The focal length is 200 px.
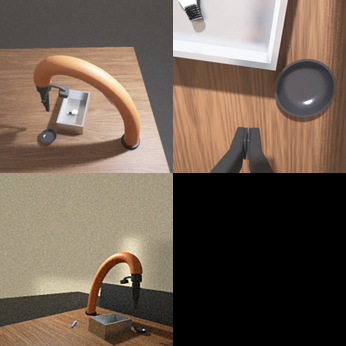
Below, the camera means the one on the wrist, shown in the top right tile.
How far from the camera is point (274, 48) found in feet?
0.654

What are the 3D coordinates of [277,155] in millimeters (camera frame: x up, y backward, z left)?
(-112, -328, -30)

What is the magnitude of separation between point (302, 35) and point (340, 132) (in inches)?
6.34

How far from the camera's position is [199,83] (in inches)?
11.42

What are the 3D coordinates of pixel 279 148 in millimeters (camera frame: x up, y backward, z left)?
(-98, -323, -32)

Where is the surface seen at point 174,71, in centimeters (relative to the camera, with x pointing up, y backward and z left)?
(2.2, -28.4, 12.1)

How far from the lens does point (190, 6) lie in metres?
0.236

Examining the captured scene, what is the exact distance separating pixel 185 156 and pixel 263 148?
130 mm

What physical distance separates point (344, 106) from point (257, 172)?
234 mm

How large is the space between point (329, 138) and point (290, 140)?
0.195 ft

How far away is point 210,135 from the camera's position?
31.6cm

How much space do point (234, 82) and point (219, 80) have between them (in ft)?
0.071

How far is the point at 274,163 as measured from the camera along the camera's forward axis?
332 mm

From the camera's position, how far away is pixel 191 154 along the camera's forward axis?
32.8 centimetres

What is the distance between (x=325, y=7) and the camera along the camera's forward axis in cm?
25.8

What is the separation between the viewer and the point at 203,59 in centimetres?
20.3

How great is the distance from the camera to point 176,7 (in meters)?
0.255
